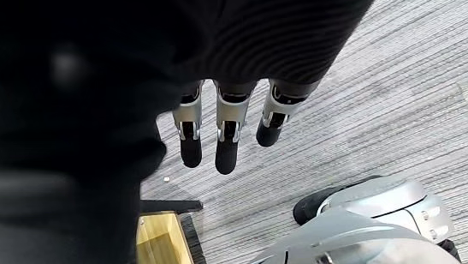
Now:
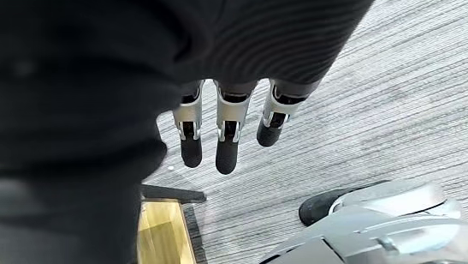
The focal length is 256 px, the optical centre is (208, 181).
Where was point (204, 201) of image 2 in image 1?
[201, 209]
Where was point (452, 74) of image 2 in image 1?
[431, 65]
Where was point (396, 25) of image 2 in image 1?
[373, 22]
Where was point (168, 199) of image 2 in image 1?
[164, 211]
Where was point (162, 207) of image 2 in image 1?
[159, 220]
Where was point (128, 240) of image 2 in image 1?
on the gripper
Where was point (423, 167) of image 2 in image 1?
[411, 159]
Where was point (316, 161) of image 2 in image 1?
[307, 161]
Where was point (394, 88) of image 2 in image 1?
[376, 84]
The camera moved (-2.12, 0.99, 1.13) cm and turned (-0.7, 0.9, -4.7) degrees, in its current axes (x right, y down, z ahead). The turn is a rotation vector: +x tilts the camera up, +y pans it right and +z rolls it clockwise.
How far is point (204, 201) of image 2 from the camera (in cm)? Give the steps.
In image 1: (201, 209)
Lens distortion: small
Corrected for the turn = (201, 209) rotated by (0.7, -0.9, 4.7) degrees = (195, 205)
Shift in x = 195 − 204 = -9 px, too small to triangulate
Depth ≈ 59.1 cm
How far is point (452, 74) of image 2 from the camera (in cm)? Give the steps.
In image 1: (431, 65)
Lens distortion: too large to triangulate
Depth ≈ 43.4 cm
